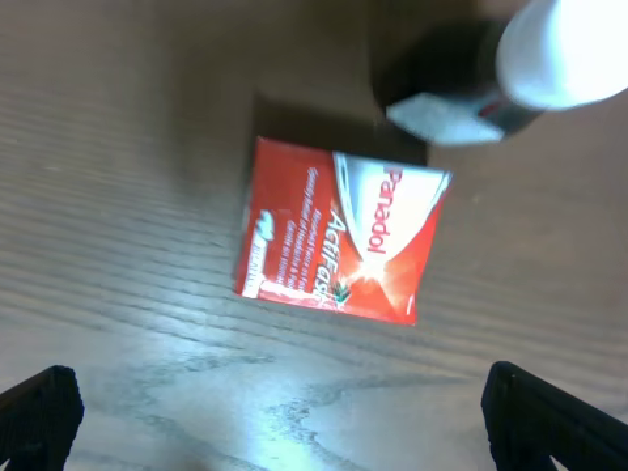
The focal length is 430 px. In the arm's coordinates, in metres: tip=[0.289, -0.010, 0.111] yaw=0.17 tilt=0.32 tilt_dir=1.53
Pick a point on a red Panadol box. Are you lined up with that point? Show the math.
Red Panadol box: at (342, 216)
Spot straight below the gripper: (254, 282)
Offset right in the picture: about 0.037 m
Offset up in the picture: about 0.030 m
Picture right, in the arm's axes = (cos(yaw), sin(yaw)) = (cos(0.17), sin(0.17)) = (0.986, 0.169)
Picture up, in the arm's axes = (-sin(yaw), cos(yaw)) = (-0.169, 0.986)
Move = offset right * picture right + offset up * picture up = 0.037 * (0.986, 0.169) + 0.030 * (-0.169, 0.986) = (0.031, 0.036) m
Goal = tip + move = (0.289, -0.010) + (0.031, 0.036) = (0.320, 0.026) m
Length of the move = sqrt(0.031^2 + 0.036^2) = 0.048 m
Lined up (within 0.02 m)? 0.048 >= 0.02, so no
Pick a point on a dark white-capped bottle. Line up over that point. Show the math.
Dark white-capped bottle: at (491, 72)
Spot straight below the gripper: (254, 282)
Offset right in the picture: about 0.066 m
Offset up in the picture: about 0.077 m
Picture right, in the arm's axes = (cos(yaw), sin(yaw)) = (cos(0.17), sin(0.17)) = (0.986, 0.169)
Picture up, in the arm's axes = (-sin(yaw), cos(yaw)) = (-0.169, 0.986)
Move = offset right * picture right + offset up * picture up = 0.066 * (0.986, 0.169) + 0.077 * (-0.169, 0.986) = (0.052, 0.087) m
Goal = tip + move = (0.289, -0.010) + (0.052, 0.087) = (0.341, 0.077) m
Length of the move = sqrt(0.052^2 + 0.087^2) = 0.101 m
Lined up before the move (within 0.02 m)? 0.101 >= 0.02, so no
